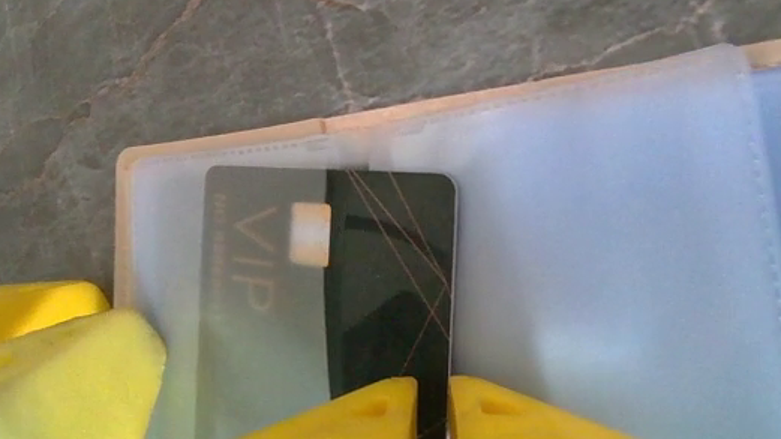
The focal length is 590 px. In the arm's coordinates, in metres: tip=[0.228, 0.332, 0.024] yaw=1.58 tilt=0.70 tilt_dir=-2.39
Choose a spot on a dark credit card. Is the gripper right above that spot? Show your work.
Dark credit card: at (383, 265)
Where the gripper would land: (442, 401)
Error right in the image ~ -0.011 m
Error up in the image ~ 0.021 m
Image right, in the arm's axes = (cos(yaw), sin(yaw)) = (cos(1.58), sin(1.58)) = (-0.009, 1.000)
Image up, in the arm's axes = (-sin(yaw), cos(yaw)) = (-1.000, -0.009)
Move = error right * image right + error up * image up = -0.011 * (-0.009, 1.000) + 0.021 * (-1.000, -0.009) = (-0.021, -0.011) m
New position = tip + move = (0.228, 0.332) + (-0.021, -0.011) = (0.207, 0.321) m
Length of the move = sqrt((-0.021)**2 + (-0.011)**2) = 0.024 m
Lined up (within 0.02 m)? 0.024 >= 0.02, so no
